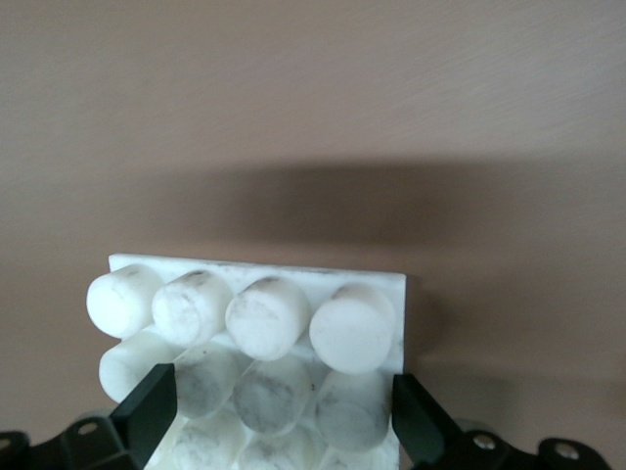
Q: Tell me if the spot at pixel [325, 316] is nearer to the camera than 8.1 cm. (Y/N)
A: N
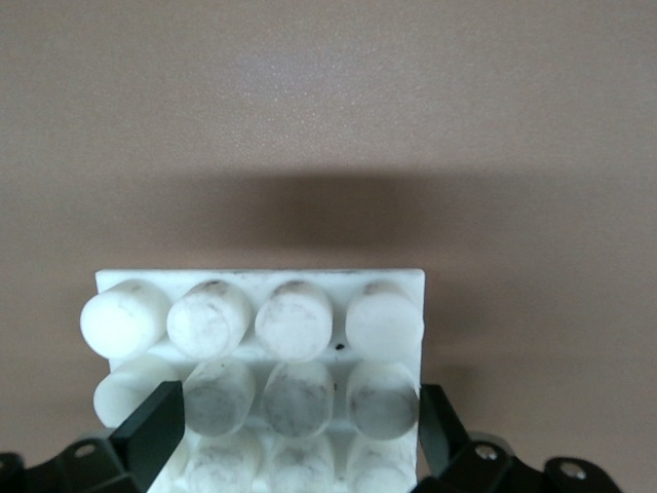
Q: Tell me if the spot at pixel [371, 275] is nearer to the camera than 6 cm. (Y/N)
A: N
